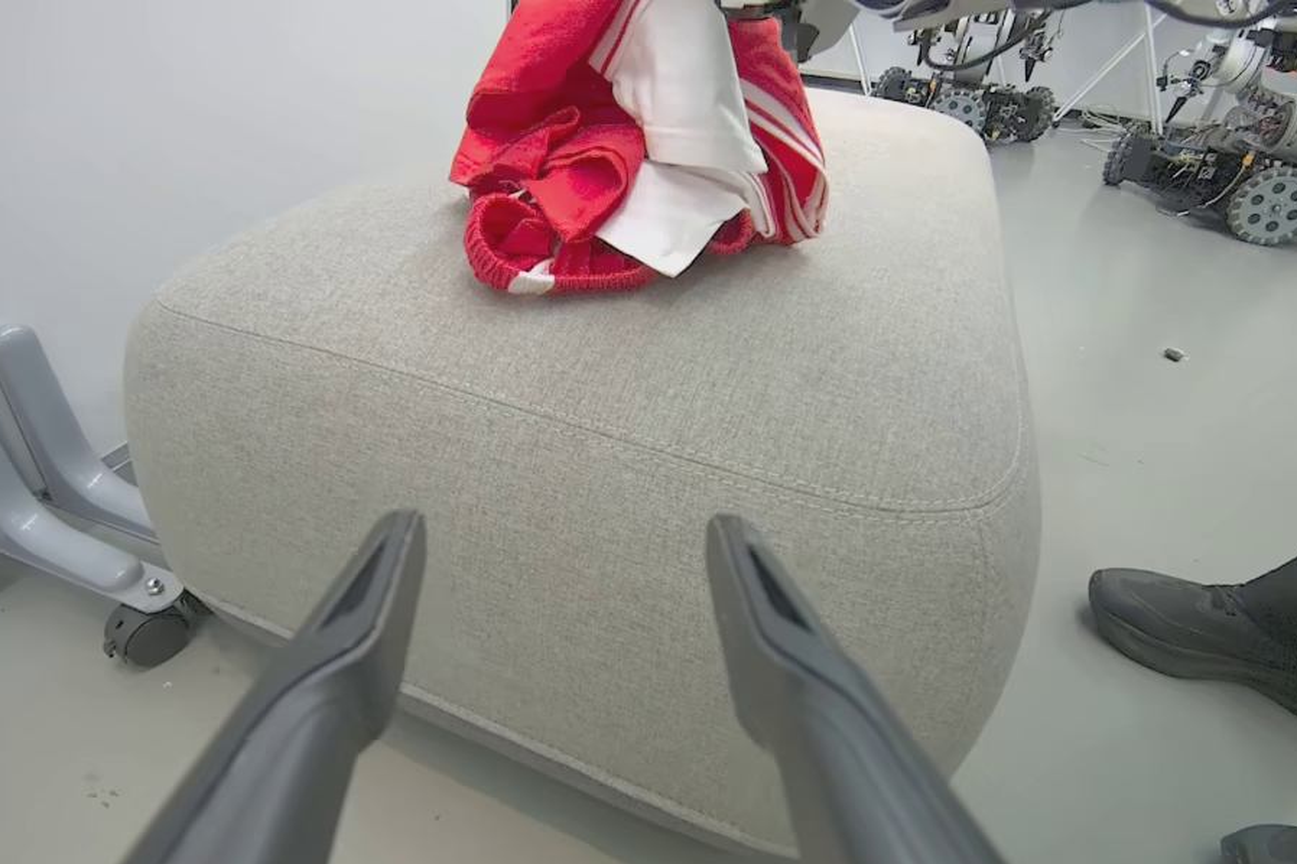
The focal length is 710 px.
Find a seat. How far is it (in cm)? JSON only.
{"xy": [630, 477], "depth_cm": 32.4}
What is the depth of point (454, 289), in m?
0.392
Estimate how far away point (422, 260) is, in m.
0.416
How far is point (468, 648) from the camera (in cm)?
40.1
